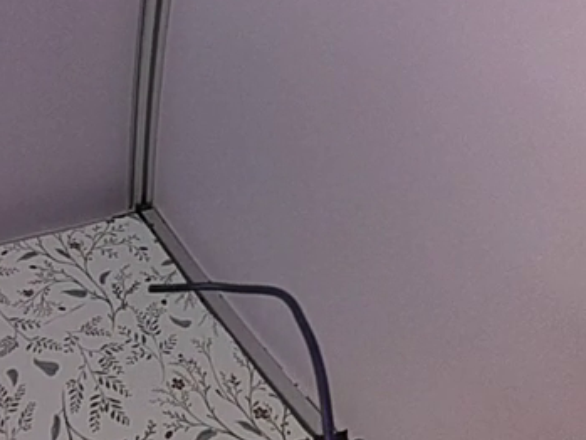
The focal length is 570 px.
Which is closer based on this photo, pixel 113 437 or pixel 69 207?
pixel 113 437

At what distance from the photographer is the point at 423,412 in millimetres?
479

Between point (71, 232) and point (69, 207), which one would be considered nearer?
point (71, 232)

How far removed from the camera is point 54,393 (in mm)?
542

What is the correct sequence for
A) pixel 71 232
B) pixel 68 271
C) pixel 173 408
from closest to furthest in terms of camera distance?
pixel 173 408, pixel 68 271, pixel 71 232

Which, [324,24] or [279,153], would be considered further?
[279,153]

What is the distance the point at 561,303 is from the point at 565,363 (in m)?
0.044

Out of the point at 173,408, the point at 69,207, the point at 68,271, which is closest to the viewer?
the point at 173,408

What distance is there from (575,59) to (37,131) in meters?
0.657

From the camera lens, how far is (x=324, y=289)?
554 millimetres

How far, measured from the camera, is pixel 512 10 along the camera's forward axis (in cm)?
32.4

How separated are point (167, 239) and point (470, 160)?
516mm

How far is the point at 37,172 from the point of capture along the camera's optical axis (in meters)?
0.745

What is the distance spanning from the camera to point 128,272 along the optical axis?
2.338 feet

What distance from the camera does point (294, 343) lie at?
0.620m

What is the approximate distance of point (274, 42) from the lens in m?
0.531

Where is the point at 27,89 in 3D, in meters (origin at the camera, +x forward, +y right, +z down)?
(0.668, -0.342, -0.160)

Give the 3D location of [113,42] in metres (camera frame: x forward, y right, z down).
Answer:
(0.703, -0.239, -0.229)

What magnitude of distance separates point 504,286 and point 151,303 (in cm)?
43.9

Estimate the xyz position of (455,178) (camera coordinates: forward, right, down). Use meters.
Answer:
(0.395, 0.116, -0.028)

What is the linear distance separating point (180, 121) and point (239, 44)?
0.179m

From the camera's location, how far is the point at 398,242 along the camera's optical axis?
458mm

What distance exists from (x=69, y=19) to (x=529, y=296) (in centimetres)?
60.4
